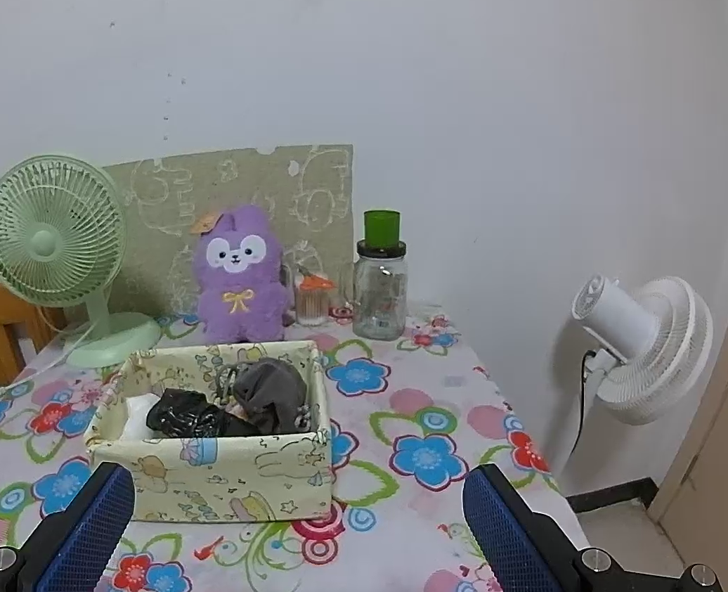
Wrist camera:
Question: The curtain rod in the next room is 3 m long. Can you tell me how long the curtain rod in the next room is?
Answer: 3 m

Question: Between the green desk fan at <54, 246> and the purple plush toy at <238, 278>, which is at greater depth?
Answer: the purple plush toy

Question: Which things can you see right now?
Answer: I can see two fans, a purple plush toy, a glass jar with a green item on top, a small clear container, and a patterned box holding dark items on a floral tablecloth.

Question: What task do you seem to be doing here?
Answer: I seem to be getting ready to handle items on a table, though the exact task isn't clear.

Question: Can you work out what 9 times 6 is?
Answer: It's 54.

Question: From the camera, how far is pixel <646, 468>? A rough figure will do.
Answer: Looks like 1123 millimetres.

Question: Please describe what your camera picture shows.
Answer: My gripper is facing a table with a floral cloth, where a patterned box of dark items sits in front of a green fan, a purple plush toy and a glass jar, with a white fan off to the right by a plain wall.

